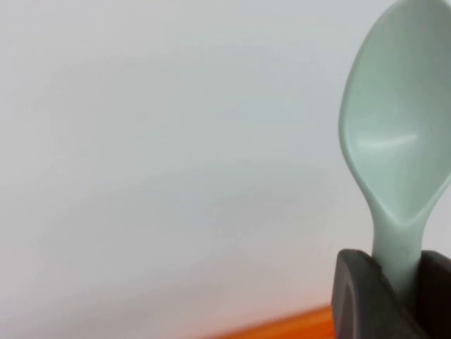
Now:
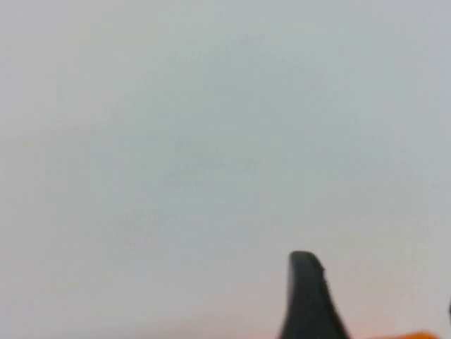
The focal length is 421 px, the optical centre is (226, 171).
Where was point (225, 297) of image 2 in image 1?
[221, 274]
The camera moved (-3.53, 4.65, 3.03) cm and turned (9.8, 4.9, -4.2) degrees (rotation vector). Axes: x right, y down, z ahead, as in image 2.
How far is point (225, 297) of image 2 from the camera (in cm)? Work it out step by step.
Same point in image 1: (221, 274)
Lens distortion: small
With the camera's turn undone = (221, 274) rotated by (-9.8, -4.9, 4.2) degrees = (173, 353)
Parallax in y = 353 - 297 = 56 px
Pixels from centre = 353 - 171 = 182 px
Depth = (focal length × move down - pixels from centre × move ahead) / parallax = (421 × 4.65 - 182 × 3.03) / 56 = (1957.65 - 551.46) / 56 = 1406.19 / 56 = 25.1 cm
